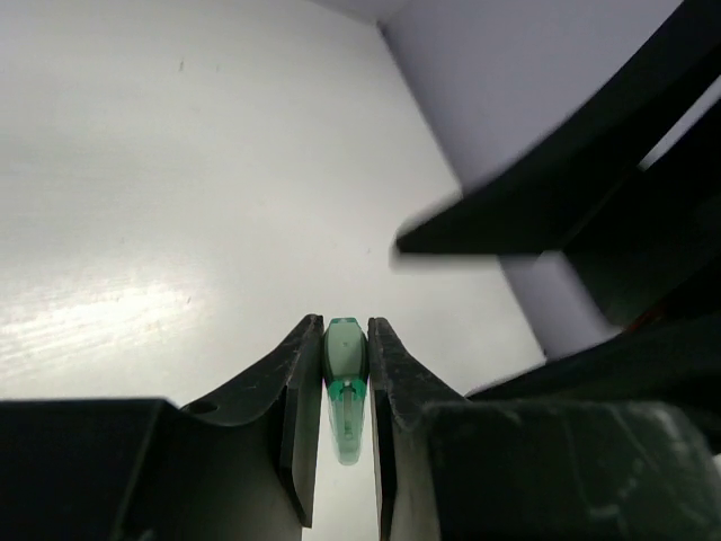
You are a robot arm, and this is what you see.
When point (101, 307) and point (285, 281) are compared by camera distance, the farther is point (285, 281).
The direct distance between point (101, 307) and point (138, 147) works out to 142 millimeters.
Looking through the camera, point (346, 87) is about 621 millimeters away.
Along the camera's viewing axis, point (385, 127) is 652 millimeters out.
Of point (261, 166) and point (152, 378), the more remote from the camera is point (261, 166).
The distance of point (285, 281) from point (346, 87) is about 352 millimeters.
Point (152, 378) and point (385, 127) are 493 millimeters apart.
Seen from the camera, point (138, 147) lies at a depth of 353 millimeters.
